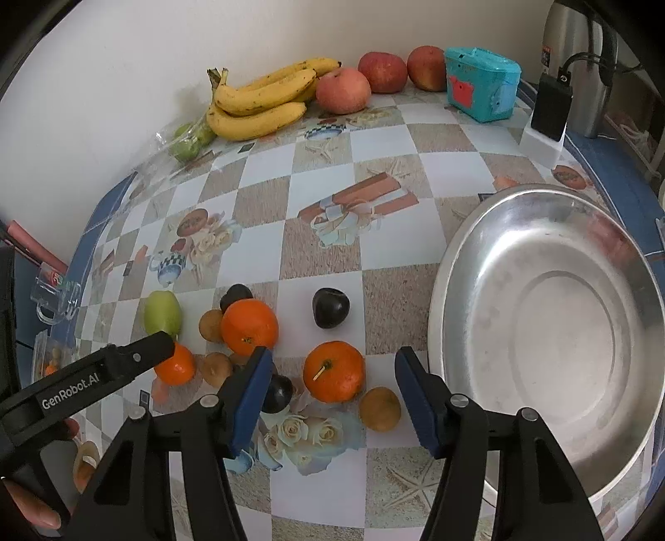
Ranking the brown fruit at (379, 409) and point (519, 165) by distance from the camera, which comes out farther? Point (519, 165).
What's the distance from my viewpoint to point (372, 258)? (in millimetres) ~186 millimetres.
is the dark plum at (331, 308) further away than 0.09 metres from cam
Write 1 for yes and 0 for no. 1
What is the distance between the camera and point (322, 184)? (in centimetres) ~23.2 centimetres.
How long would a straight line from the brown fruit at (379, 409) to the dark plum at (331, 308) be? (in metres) ~0.067 metres.
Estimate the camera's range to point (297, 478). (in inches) ~5.3 inches.
